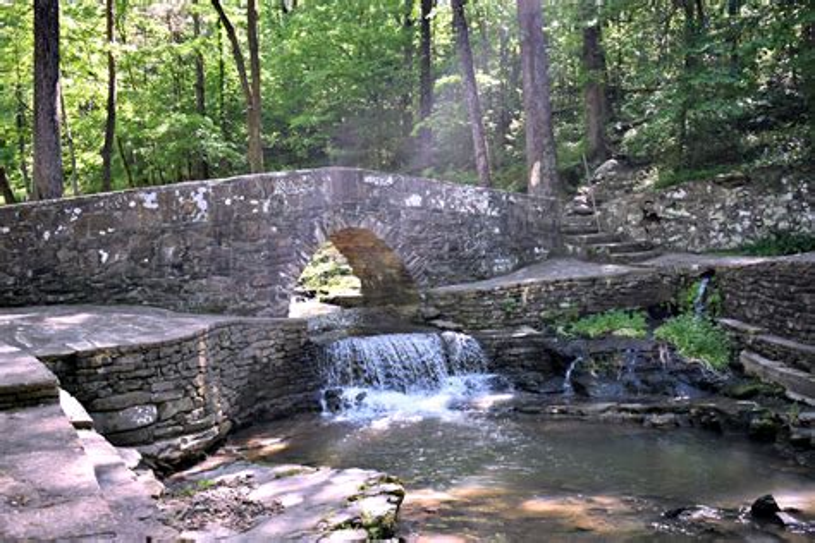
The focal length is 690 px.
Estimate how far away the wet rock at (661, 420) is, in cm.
756.4
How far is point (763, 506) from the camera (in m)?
4.986
